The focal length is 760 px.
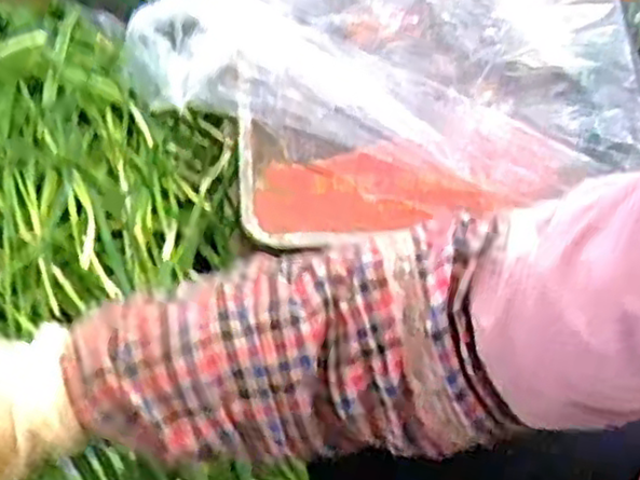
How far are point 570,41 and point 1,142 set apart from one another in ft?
1.73

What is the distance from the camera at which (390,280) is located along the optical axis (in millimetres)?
345

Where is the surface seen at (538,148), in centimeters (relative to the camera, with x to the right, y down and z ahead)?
(17.4, -7.3, 61.0)

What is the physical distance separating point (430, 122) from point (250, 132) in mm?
167

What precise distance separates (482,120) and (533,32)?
0.302ft

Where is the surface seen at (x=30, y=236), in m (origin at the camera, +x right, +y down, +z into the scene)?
(-0.256, -0.003, 0.670)

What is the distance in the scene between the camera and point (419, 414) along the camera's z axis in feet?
1.16

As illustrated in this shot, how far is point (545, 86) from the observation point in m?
0.64

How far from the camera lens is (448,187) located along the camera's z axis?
0.67 meters

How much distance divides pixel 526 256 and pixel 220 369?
0.14 meters

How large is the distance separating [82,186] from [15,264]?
9.0cm

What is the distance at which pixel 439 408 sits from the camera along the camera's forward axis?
0.35m

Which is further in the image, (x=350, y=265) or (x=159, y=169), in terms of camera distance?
(x=159, y=169)

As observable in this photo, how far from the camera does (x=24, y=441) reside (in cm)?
34.0

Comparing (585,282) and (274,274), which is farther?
(274,274)

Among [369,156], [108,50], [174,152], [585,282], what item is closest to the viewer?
[585,282]

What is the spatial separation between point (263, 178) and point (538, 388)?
0.40 meters

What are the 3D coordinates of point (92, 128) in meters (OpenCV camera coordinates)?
(-0.230, -0.112, 0.766)

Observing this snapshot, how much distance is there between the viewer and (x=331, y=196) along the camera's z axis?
2.241 ft

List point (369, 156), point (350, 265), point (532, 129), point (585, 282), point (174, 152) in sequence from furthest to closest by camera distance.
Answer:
1. point (174, 152)
2. point (369, 156)
3. point (532, 129)
4. point (350, 265)
5. point (585, 282)

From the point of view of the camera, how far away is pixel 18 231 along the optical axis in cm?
67.7

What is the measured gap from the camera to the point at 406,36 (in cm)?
68.0

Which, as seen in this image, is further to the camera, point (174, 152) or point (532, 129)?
point (174, 152)
